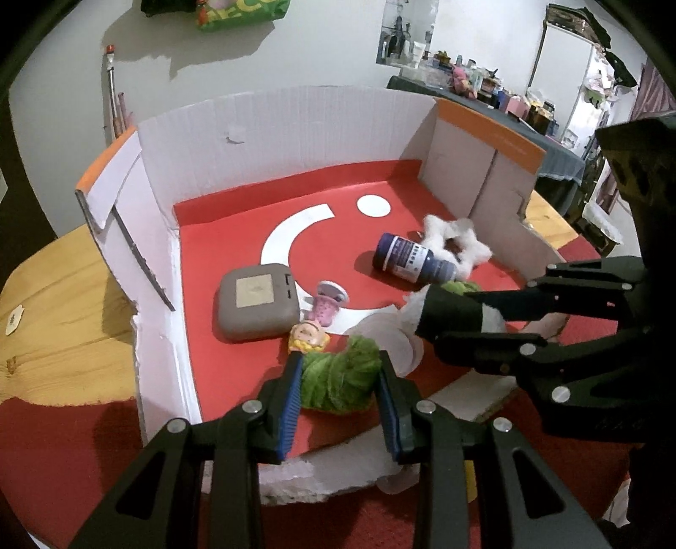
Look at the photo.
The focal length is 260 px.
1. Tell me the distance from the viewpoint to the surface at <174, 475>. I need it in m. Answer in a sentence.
The surface at <174, 475> sits 0.045 m from the camera.
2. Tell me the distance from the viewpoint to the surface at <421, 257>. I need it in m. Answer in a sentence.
The surface at <421, 257> sits 0.166 m from the camera.
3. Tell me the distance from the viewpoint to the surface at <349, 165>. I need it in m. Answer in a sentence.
The surface at <349, 165> sits 0.229 m from the camera.
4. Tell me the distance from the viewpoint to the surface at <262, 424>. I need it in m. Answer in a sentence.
The surface at <262, 424> sits 0.075 m from the camera.
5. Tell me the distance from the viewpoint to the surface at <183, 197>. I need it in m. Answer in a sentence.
The surface at <183, 197> sits 0.177 m from the camera.
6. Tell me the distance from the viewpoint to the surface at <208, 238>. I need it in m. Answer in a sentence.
The surface at <208, 238> sits 0.194 m from the camera.
